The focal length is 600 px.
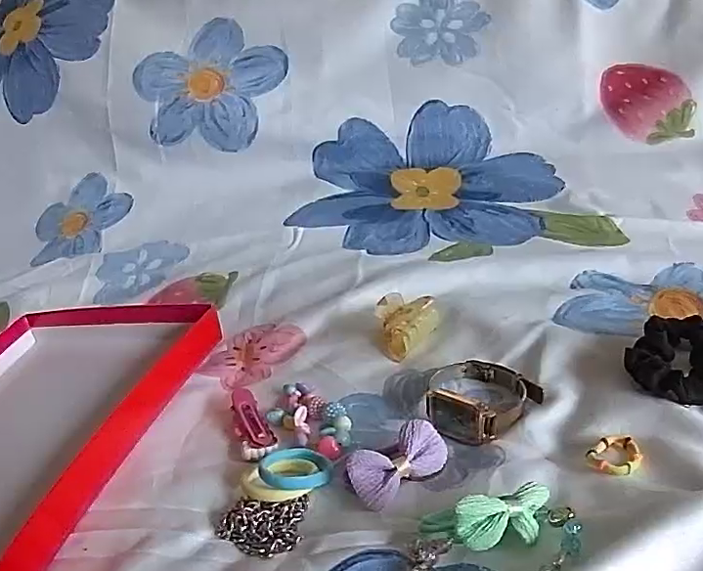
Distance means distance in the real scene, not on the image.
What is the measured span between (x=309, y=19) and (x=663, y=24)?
0.410m

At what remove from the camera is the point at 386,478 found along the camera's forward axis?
25.9 centimetres

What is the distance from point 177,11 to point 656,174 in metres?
0.582

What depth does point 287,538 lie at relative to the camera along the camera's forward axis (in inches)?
9.61

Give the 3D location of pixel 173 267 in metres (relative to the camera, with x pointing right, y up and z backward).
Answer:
(-0.181, 0.025, -0.600)

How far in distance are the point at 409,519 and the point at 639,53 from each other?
62.2cm

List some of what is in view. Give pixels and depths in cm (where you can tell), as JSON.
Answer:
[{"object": "watch", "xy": [475, 407], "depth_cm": 29.1}, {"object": "metal chain", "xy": [265, 529]}, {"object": "black scrunchie", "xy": [681, 358], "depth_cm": 30.5}, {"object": "pink clip", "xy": [250, 417], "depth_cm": 33.9}, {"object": "small ring", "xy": [612, 456]}, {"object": "green bow", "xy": [500, 519], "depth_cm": 20.9}]

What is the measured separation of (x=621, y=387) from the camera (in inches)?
11.96

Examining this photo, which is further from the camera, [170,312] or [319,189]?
[319,189]

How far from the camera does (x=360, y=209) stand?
63.3 cm

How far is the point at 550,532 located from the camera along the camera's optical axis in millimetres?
217

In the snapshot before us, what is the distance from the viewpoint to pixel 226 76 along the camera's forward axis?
0.682m

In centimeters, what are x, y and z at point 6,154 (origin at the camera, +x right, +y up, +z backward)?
(-46.9, 20.8, -71.9)

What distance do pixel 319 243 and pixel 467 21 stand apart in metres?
0.329

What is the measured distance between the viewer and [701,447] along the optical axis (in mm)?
249

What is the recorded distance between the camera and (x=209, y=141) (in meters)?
0.692

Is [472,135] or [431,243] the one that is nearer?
[431,243]

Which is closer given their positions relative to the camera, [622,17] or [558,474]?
[558,474]
